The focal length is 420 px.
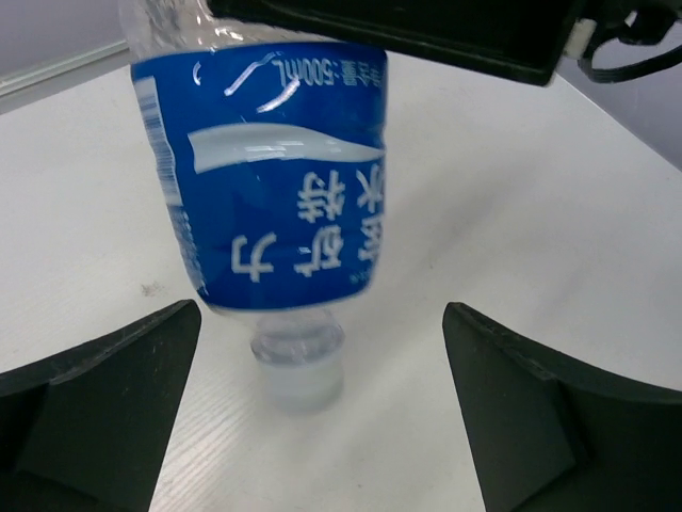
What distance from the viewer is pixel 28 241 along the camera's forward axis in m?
0.372

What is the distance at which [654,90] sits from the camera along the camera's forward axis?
0.572 meters

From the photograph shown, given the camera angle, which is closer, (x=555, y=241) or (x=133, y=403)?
(x=133, y=403)

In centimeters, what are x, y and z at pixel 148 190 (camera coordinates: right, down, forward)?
(-18.7, -7.2, 41.3)

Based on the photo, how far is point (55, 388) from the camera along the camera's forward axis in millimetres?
76

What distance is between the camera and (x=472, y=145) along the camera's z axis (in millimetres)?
510

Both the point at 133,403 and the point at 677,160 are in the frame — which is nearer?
the point at 133,403

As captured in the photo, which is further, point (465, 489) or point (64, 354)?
point (465, 489)

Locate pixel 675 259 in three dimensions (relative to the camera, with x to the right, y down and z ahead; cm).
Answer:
(39.7, -0.4, 48.3)

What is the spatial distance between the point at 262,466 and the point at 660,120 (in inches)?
27.02

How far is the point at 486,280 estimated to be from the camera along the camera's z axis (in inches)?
16.97

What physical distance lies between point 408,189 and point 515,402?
1.287ft

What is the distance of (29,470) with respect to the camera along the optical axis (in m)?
0.069

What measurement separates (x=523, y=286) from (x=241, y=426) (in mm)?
310

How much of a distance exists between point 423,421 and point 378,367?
0.195ft

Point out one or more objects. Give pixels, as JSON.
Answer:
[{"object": "bottle", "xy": [278, 181]}]

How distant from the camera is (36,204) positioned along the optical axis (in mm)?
388

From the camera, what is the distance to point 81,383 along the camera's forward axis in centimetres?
8.3
